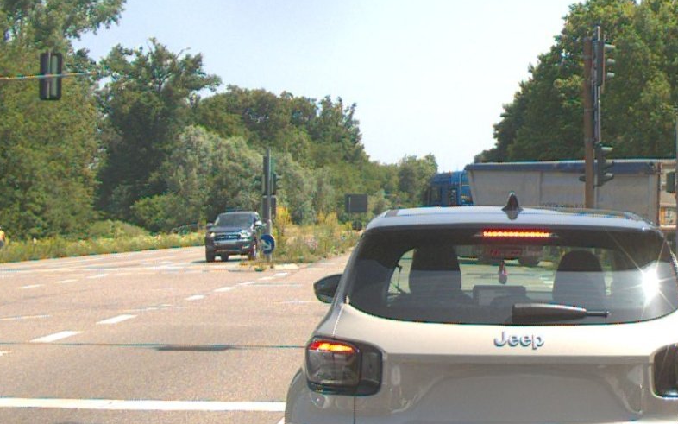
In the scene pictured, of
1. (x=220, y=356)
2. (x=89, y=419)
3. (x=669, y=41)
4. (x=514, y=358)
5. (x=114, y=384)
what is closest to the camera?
(x=514, y=358)

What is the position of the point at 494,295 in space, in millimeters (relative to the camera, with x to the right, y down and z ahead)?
(817, 422, 7304)

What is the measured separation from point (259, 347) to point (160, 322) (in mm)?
3991

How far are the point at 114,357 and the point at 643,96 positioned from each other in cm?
5558

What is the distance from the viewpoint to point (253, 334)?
18.4 m

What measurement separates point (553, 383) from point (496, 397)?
215 millimetres

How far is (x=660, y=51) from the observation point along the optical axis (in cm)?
6865

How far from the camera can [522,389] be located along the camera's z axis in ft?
16.1

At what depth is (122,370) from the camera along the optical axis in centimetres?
1402

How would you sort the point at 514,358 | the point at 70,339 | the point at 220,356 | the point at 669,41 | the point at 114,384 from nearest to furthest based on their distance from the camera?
the point at 514,358
the point at 114,384
the point at 220,356
the point at 70,339
the point at 669,41

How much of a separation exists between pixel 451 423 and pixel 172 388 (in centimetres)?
792

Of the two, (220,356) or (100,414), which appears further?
(220,356)

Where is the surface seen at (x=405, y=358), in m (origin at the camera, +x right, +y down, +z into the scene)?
(0.24, 0.49, 4.94)

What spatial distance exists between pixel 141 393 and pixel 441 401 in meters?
7.50

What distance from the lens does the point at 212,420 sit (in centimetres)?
1068

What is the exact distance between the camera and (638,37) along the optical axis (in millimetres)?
68854

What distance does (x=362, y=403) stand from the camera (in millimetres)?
4988

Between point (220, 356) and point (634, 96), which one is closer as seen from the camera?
point (220, 356)

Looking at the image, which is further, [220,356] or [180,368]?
[220,356]

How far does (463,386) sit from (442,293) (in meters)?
0.35

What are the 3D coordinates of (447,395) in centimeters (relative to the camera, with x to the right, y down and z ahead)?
(38, 62, 495)

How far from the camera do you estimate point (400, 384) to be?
194 inches

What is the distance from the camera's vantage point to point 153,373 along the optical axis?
13663 mm
